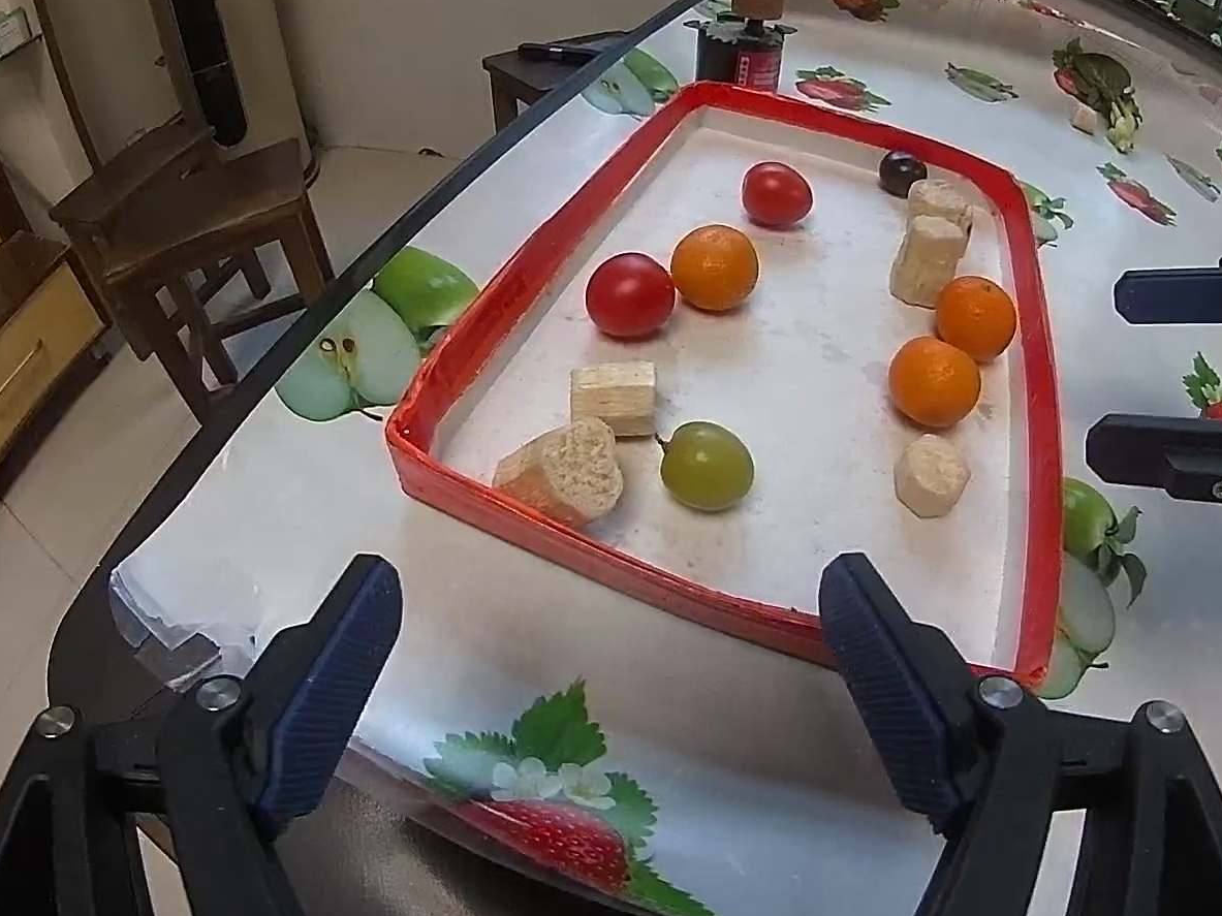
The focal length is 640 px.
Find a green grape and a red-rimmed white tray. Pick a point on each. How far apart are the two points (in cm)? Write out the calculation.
Green grape: at (706, 466), depth ≈ 18.2 cm
Red-rimmed white tray: at (1039, 375), depth ≈ 20.9 cm
Offset in the image plane ≈ 14.4 cm
Depth offset = 20.9 - 18.2 = 2.7 cm
Distance = √(offset in the image plane² + depth offset²) = √(14.4² + 2.7²) = 14.7 cm
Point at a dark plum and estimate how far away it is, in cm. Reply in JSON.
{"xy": [902, 171], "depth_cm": 31.2}
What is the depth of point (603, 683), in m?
0.162
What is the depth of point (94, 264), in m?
1.038
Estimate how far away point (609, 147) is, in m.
0.340
